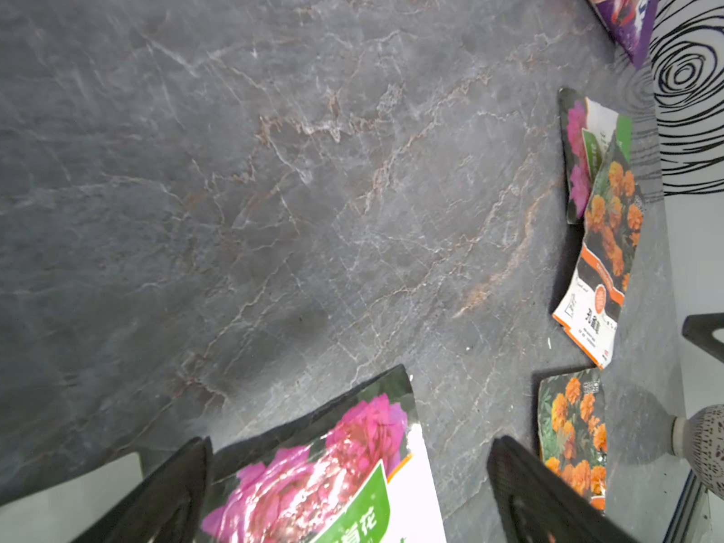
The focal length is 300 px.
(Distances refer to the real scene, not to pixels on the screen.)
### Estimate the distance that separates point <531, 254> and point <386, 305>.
139 mm

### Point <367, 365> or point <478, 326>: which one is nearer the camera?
That would be point <367, 365>.

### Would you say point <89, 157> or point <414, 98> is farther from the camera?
Point <414, 98>, I'd say.

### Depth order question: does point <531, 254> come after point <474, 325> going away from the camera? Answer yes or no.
yes

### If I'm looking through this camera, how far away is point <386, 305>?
Its depth is about 151 mm.

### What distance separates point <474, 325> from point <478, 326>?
Around 4 mm.

